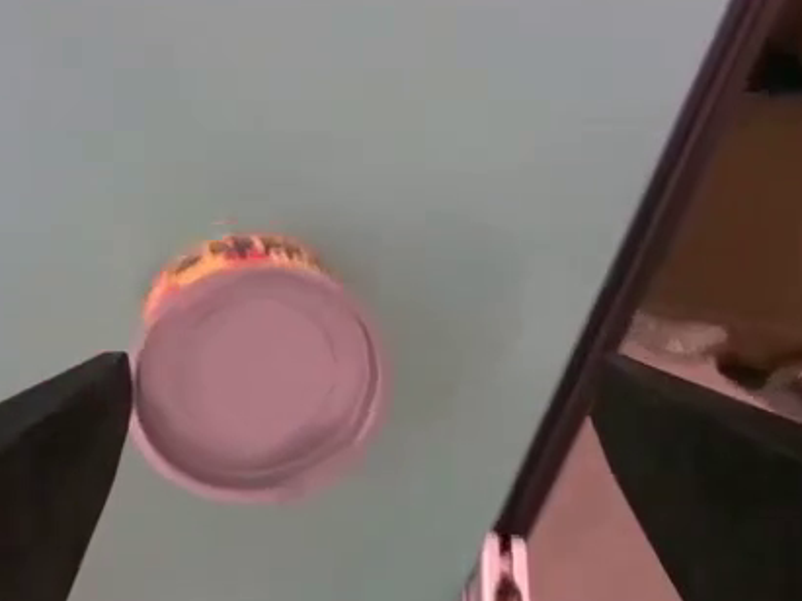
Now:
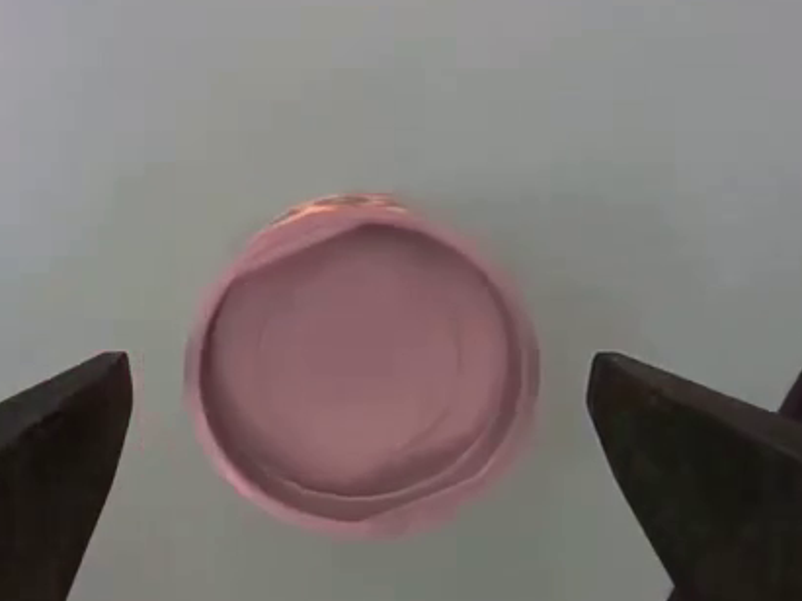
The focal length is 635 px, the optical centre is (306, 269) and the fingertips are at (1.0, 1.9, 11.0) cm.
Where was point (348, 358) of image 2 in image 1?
[247, 370]
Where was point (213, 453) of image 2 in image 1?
[146, 448]
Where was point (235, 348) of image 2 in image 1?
[157, 372]
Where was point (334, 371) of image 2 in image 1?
[237, 380]
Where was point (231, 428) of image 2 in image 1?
[158, 428]
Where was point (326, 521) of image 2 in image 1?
[238, 492]
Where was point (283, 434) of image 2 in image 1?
[201, 429]
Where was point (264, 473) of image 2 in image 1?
[187, 459]
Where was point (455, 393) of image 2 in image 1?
[330, 386]
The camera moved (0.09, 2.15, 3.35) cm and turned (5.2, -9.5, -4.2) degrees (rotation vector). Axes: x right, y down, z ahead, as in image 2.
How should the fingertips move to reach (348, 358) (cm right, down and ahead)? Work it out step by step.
In image 1: (247, 370)
Lens distortion: small
With the camera's turn undone = (247, 370) rotated by (-5.2, 9.5, 4.2) degrees = (343, 429)
Disparity in y = 429 − 358 = 71 px
Pixels from centre = 429 − 269 = 160 px
Depth = (focal length × move down − pixels from centre × move ahead) / disparity = (635 × 2.15 − 160 × 3.35) / 71 = (1365.25 − 536) / 71 = 829.25 / 71 = 11.7 cm
Right of the camera = (x − centre x) × depth / focal length = (348 − 306) × 11.7 / 635 = 0.8 cm
Down from the camera = (y − centre y) × depth / focal length = (358 − 269) × 11.7 / 635 = 1.6 cm
Offset = (right, down, depth) − fingertips = (0.8, 1.6, 11.7) − (1.0, 1.9, 11.0) = (-0.2, -0.3, 0.7) cm
Would closing now pinch that exact spot? maybe
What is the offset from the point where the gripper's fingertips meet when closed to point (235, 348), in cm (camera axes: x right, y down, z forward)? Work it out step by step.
In image 1: (157, 372)
Lens distortion: small
With the camera's turn undone = (157, 372) rotated by (-5.2, 9.5, 4.2) degrees = (254, 421)
Disparity in y = 421 − 348 = 73 px
Pixels from centre = 421 − 269 = 152 px
Depth = (focal length × move down − pixels from centre × move ahead) / disparity = (635 × 2.15 − 152 × 3.35) / 73 = (1365.25 − 509.2) / 73 = 856.05 / 73 = 11.7 cm
Right of the camera = (x − centre x) × depth / focal length = (235 − 306) × 11.7 / 635 = -1.3 cm
Down from the camera = (y − centre y) × depth / focal length = (348 − 269) × 11.7 / 635 = 1.5 cm
Offset = (right, down, depth) − fingertips = (-1.3, 1.5, 11.7) − (1.0, 1.9, 11.0) = (-2.3, -0.4, 0.7) cm
Would closing now pinch that exact spot? maybe
